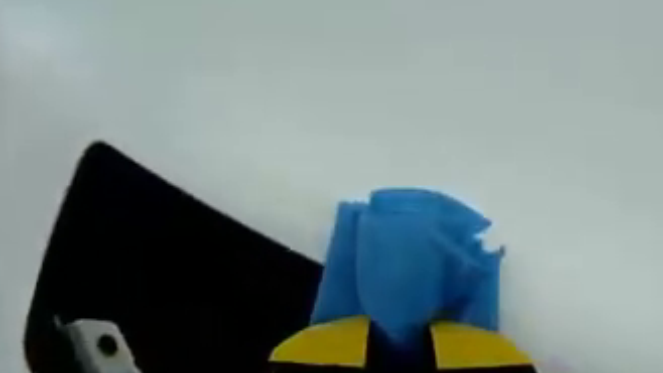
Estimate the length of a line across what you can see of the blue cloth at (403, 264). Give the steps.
True size ~ 5.4 cm
Opposite edges: (328, 246), (497, 288)
Size in pixels = sqrt((497 - 328)**2 + (288 - 246)**2) = 174 px
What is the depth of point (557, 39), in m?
0.18
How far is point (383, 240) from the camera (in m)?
0.11
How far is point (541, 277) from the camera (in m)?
0.14
